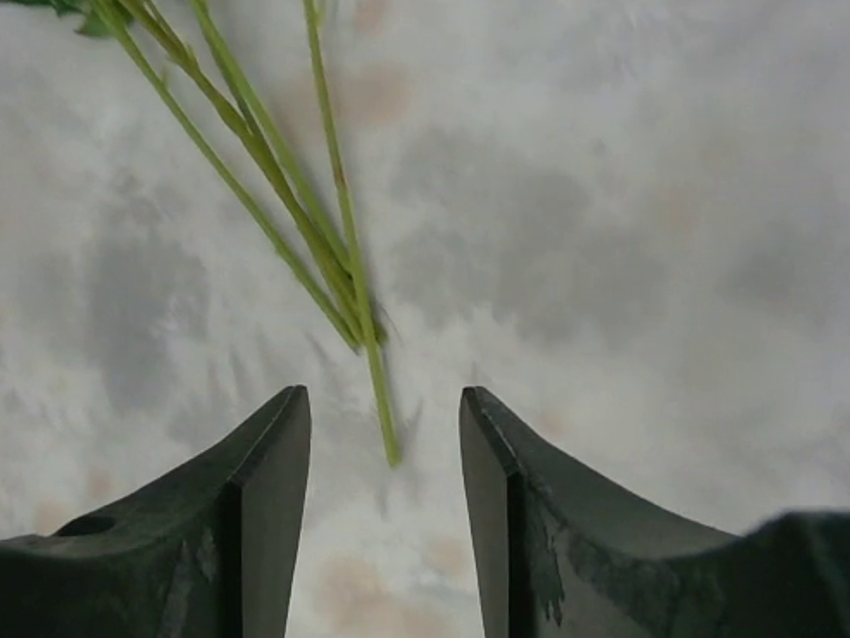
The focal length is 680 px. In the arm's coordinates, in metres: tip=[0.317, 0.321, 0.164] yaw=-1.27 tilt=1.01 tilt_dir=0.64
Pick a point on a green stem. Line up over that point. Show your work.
Green stem: at (371, 345)
Where the gripper would land: (553, 381)
Offset right in the picture ~ -0.081 m
Offset up in the picture ~ 0.017 m
Picture right, in the arm's axes = (cos(yaw), sin(yaw)) = (cos(-1.27), sin(-1.27)) = (0.296, -0.955)
Picture up, in the arm's axes = (-sin(yaw), cos(yaw)) = (0.955, 0.296)
Move = offset right * picture right + offset up * picture up = -0.081 * (0.296, -0.955) + 0.017 * (0.955, 0.296) = (-0.008, 0.082) m
New position = tip + move = (0.317, 0.321) + (-0.008, 0.082) = (0.309, 0.403) m
Length of the move = sqrt((-0.008)**2 + 0.082**2) = 0.082 m
Lined up to begin with (within 0.02 m)? 0.082 >= 0.02, so no
